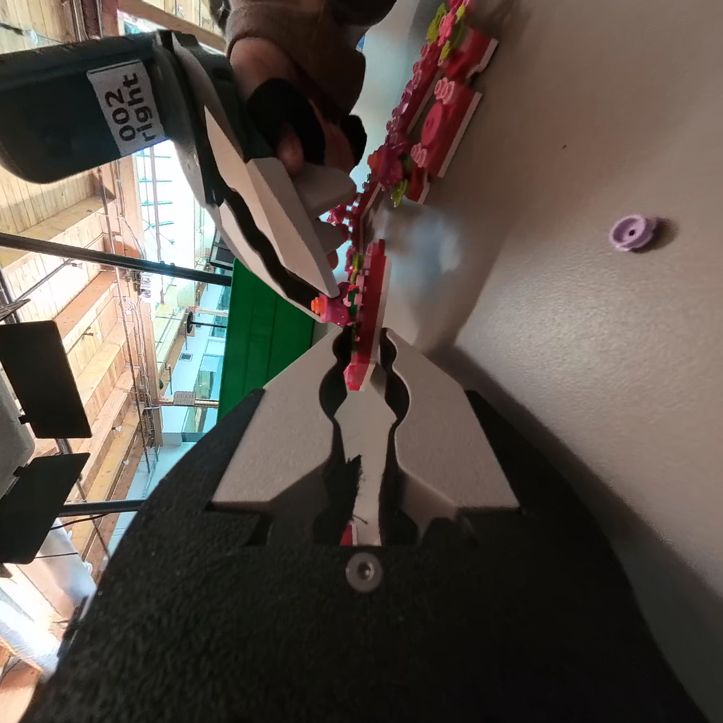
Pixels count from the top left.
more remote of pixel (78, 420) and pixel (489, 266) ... Pixel (78, 420)
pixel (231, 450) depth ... 3.0 inches
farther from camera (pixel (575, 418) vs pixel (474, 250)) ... Pixel (474, 250)
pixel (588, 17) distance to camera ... 3.3 inches
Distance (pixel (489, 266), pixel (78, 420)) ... 26.4 inches
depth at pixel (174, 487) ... 2.6 inches
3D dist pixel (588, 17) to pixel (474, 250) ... 2.6 inches
